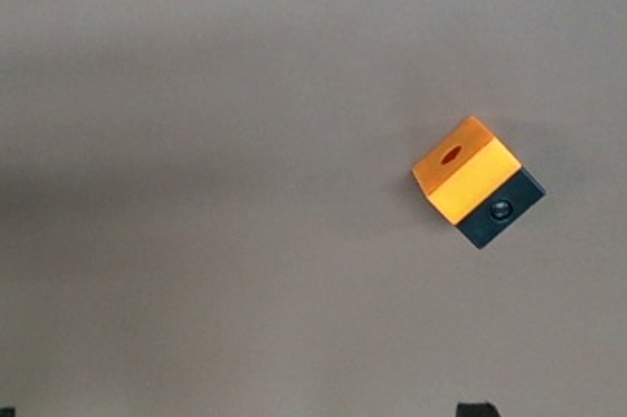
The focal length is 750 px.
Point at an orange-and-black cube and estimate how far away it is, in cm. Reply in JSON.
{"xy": [472, 177], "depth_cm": 58.5}
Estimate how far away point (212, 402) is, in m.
0.73
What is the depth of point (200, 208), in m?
0.67
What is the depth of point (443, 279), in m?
0.69
